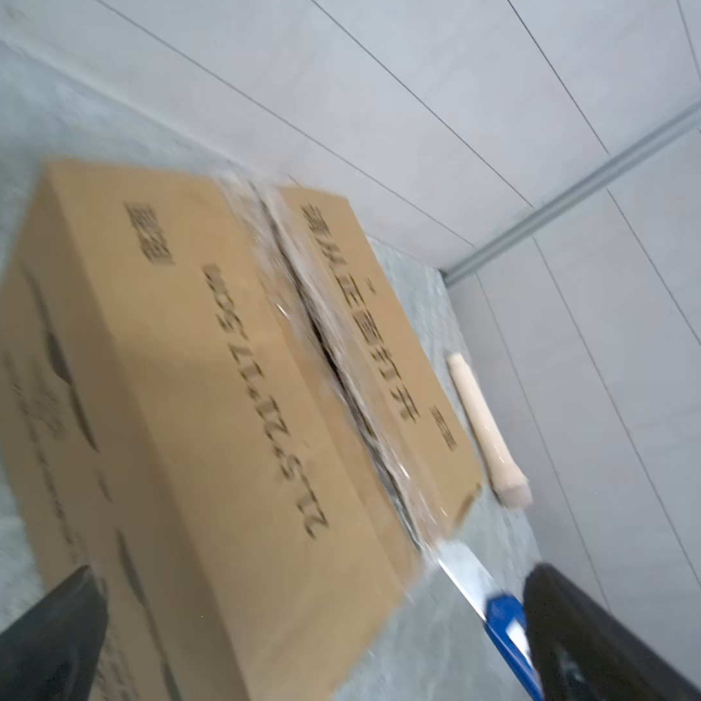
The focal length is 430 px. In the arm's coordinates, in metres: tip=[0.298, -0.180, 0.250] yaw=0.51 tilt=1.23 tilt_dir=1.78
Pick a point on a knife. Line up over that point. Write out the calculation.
Knife: at (499, 610)
Spot straight below the gripper: (27, 659)
Gap right in the picture ≈ 0.171 m
Gap up in the picture ≈ 0.013 m
Picture right, in the arm's axes = (cos(yaw), sin(yaw)) = (cos(0.51), sin(0.51)) = (0.873, 0.488)
Picture up, in the arm's axes = (-sin(yaw), cos(yaw)) = (-0.488, 0.873)
Move = gap right * picture right + gap up * picture up = 0.171 * (0.873, 0.488) + 0.013 * (-0.488, 0.873) = (0.143, 0.095) m
New position = tip + move = (0.298, -0.180) + (0.143, 0.095) = (0.441, -0.085) m
Length of the move = sqrt(0.143^2 + 0.095^2) = 0.172 m
Already lined up (within 0.02 m)? 0.172 >= 0.02, so no
